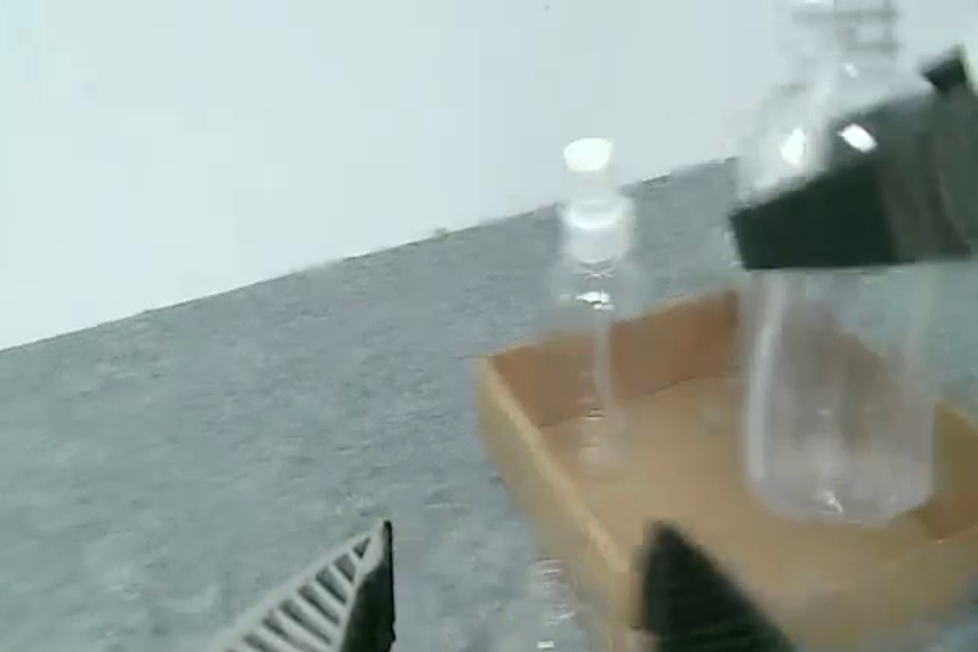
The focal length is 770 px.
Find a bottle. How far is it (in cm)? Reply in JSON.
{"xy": [593, 281], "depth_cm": 28.2}
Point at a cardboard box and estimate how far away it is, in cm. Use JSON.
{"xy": [840, 586], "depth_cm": 24.6}
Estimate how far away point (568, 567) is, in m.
0.283
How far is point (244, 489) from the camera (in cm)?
36.0
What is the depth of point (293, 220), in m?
0.501
